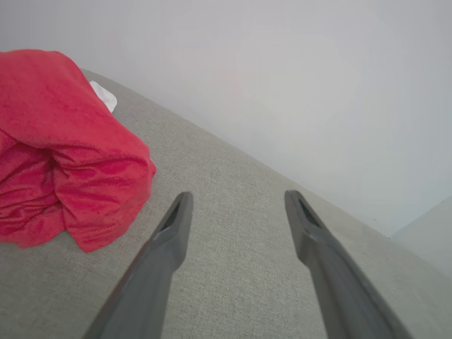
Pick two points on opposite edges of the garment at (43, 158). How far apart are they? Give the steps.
Physical span ≈ 14.3 cm
Edge pixels: (36, 245), (52, 51)
Apparent span = √((52 - 36)² + (245 - 51)²) = 195 px
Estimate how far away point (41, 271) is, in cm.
16.2
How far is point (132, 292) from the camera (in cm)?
6.0
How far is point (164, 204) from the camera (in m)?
0.255
